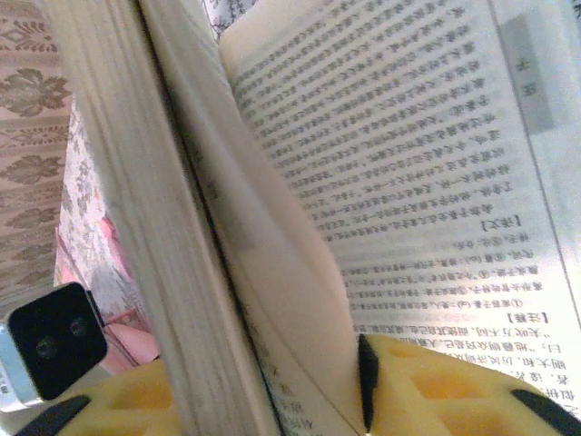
Estimate the camera's range to point (x=4, y=233). Use cm. Answer: About 55.5 centimeters
Estimate the camera's range to point (x=421, y=207). Use cm. Answer: About 12.3 centimeters
Estimate the camera's range to point (x=43, y=356). Use cm. Answer: About 15.6 centimeters
Estimate the camera's range to point (x=360, y=225). Use cm. Answer: About 14.4 centimeters
Estimate the camera's range to point (x=480, y=317). Use cm. Answer: About 12.0 centimeters
Estimate the camera's range to point (x=110, y=419). Use cm. Answer: About 5.7 centimeters
Give the 3D distance separating point (x=480, y=317) and point (x=43, y=356). Use cm. Answer: About 18.1 centimeters
